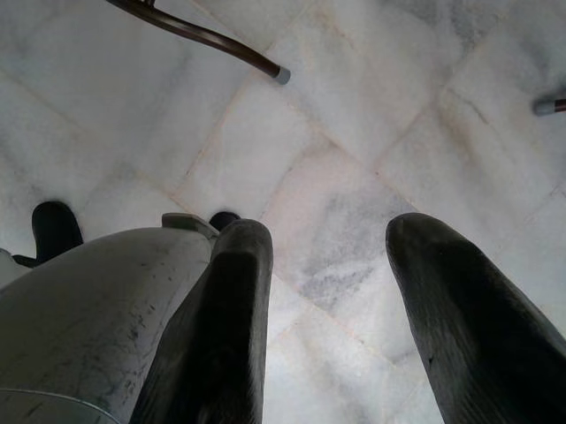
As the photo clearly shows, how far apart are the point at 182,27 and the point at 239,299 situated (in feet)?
1.58

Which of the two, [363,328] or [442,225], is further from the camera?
[363,328]

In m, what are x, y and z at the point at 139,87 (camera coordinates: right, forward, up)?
(-0.244, 0.610, 0.204)

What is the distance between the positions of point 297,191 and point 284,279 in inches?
6.29

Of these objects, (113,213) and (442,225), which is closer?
(442,225)

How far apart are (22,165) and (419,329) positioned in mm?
716

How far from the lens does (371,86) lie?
0.63 meters

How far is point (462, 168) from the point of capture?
2.136 ft

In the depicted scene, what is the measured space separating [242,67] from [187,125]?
0.453ft

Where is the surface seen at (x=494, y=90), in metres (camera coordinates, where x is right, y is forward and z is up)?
(0.383, 0.646, 0.210)

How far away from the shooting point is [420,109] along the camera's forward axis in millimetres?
641

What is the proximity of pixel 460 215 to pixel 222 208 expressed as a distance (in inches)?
17.01

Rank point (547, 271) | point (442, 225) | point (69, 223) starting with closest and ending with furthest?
1. point (442, 225)
2. point (69, 223)
3. point (547, 271)

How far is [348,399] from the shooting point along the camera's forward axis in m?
0.66

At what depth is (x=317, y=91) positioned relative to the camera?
24.70 inches

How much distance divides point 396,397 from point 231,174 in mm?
513

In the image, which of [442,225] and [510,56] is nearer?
[442,225]

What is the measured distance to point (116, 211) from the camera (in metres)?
0.62

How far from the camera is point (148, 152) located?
61.7 cm

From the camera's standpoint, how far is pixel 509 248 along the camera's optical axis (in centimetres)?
66.4

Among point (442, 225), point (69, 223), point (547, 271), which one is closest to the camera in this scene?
point (442, 225)

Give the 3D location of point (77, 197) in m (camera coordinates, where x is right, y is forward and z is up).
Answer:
(-0.353, 0.614, 0.016)

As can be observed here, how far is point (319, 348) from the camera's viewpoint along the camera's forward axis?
0.65m
